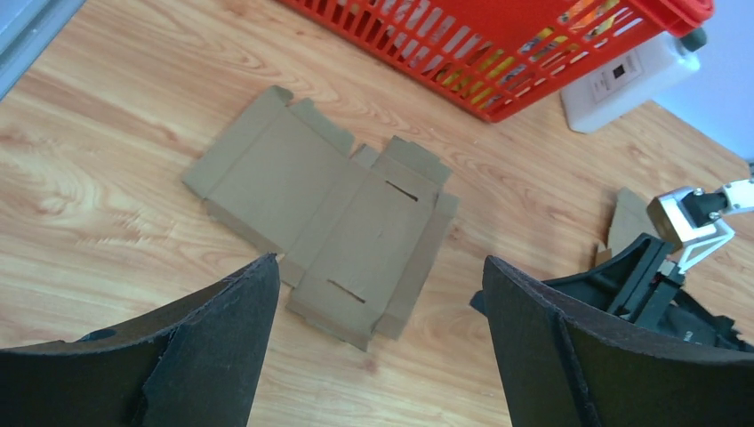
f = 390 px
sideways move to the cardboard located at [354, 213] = 3 cm to the left
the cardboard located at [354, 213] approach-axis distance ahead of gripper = 17 cm
